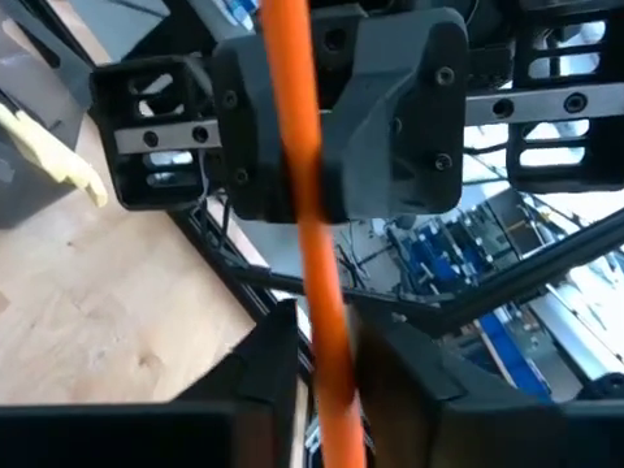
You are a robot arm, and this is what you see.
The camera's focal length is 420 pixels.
**What's the distance to the orange handle at (332, 358) from the camera position? Tell me briefly.**
9.4cm.

**Please tell me the depth of the point at (572, 22) as seen from the camera. Tell me briefly.**
Roughly 14.4cm.

**From this vantage point, how far off is the point at (482, 315)? Tell me briefly.**
Looks like 58.8cm.

